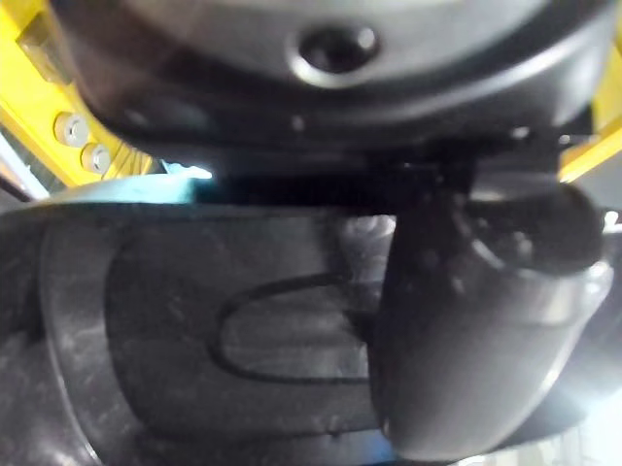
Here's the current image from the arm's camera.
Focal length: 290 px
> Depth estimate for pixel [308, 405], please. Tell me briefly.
Depth: 4.9 in.
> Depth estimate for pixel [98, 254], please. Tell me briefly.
Depth: 4.4 in.
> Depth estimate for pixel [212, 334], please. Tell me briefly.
Depth: 4.9 in.
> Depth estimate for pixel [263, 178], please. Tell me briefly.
Depth: 2.6 in.
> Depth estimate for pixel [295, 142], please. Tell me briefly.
Depth: 2.0 in.
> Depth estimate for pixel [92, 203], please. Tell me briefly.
Depth: 3.3 in.
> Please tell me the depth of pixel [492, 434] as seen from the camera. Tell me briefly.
About 2.1 in.
